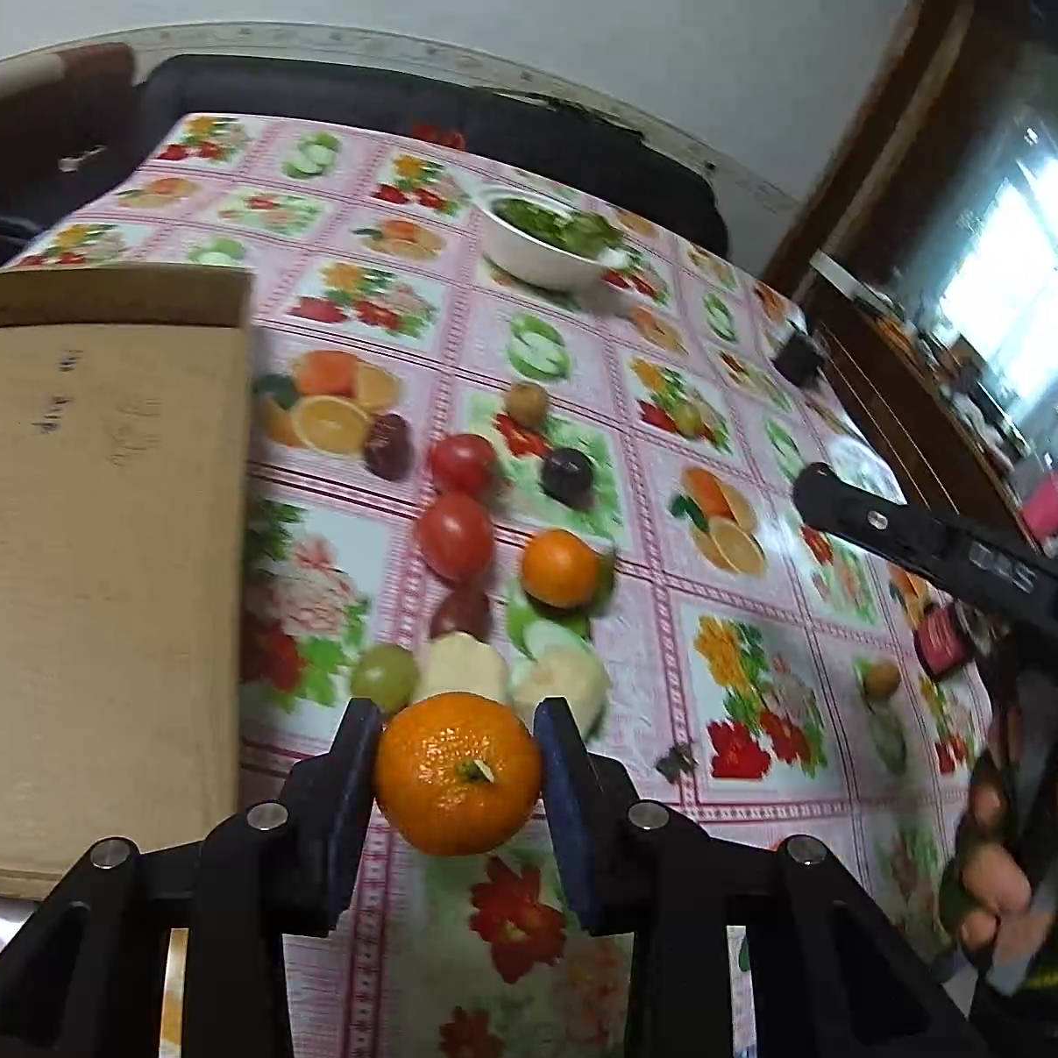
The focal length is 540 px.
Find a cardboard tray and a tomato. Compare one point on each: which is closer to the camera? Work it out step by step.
Cardboard tray: pixel (12, 543), depth ≈ 15.7 cm
Tomato: pixel (450, 531), depth ≈ 20.7 cm
Comparison: 15.7 < 20.7
Closer: cardboard tray
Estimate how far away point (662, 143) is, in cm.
120.0
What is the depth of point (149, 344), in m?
0.242
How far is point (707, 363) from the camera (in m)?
0.447
